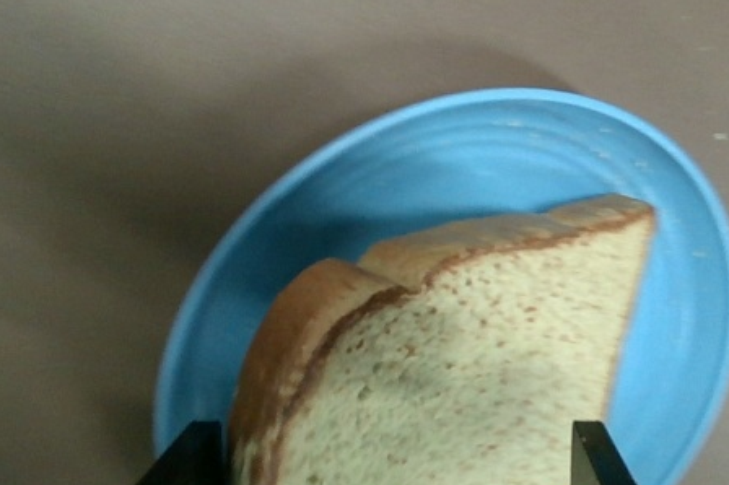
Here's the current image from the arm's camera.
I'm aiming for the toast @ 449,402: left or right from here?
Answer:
right
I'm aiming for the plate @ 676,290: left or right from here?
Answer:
right
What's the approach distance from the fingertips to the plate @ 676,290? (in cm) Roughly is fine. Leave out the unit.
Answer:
7
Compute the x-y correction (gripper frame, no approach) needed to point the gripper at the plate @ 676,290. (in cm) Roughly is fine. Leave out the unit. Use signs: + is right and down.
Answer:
(10, -2)
